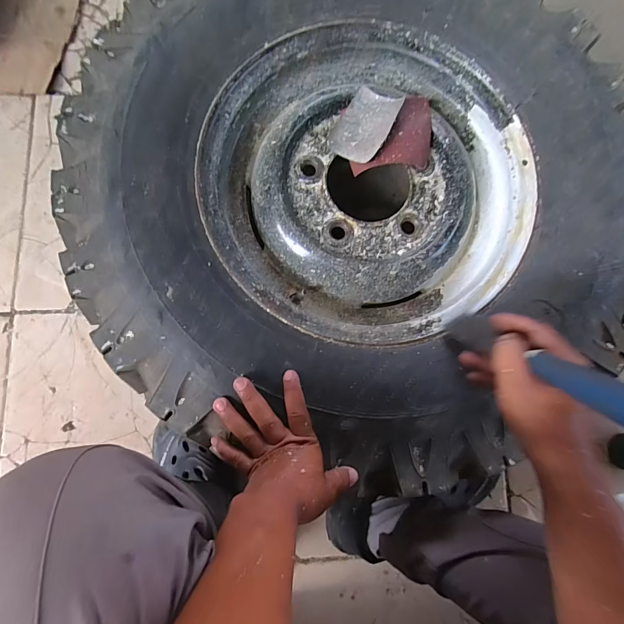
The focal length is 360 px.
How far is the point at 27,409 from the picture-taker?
57.0 centimetres

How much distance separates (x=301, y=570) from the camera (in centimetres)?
56.3

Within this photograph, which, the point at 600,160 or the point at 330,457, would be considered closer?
the point at 330,457

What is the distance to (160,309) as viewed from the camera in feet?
1.300

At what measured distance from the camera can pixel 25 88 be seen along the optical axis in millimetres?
641

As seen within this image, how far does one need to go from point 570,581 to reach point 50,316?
0.723 m

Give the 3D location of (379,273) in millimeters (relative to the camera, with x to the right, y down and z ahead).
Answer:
(86, -49, 464)

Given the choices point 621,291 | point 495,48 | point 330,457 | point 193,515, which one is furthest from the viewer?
point 495,48

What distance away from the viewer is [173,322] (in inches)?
15.53

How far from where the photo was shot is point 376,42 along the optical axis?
0.514 m

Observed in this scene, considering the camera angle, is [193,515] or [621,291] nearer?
[193,515]

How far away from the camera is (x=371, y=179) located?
65.1cm

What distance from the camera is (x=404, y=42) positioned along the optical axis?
0.512 m

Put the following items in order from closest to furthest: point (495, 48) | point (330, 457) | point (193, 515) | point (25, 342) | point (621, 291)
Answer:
1. point (193, 515)
2. point (330, 457)
3. point (621, 291)
4. point (495, 48)
5. point (25, 342)

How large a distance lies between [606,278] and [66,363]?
2.527ft

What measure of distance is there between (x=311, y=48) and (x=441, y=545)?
66.2 centimetres

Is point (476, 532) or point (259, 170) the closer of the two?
point (476, 532)

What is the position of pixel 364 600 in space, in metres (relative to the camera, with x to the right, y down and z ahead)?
(0.082, 0.450, 0.565)

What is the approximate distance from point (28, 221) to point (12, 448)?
366 mm

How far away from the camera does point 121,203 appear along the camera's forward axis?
0.411 metres

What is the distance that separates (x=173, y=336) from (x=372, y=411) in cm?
23.2

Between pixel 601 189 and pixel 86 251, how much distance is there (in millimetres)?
631

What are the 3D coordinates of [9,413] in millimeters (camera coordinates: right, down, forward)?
(-473, 158, 568)
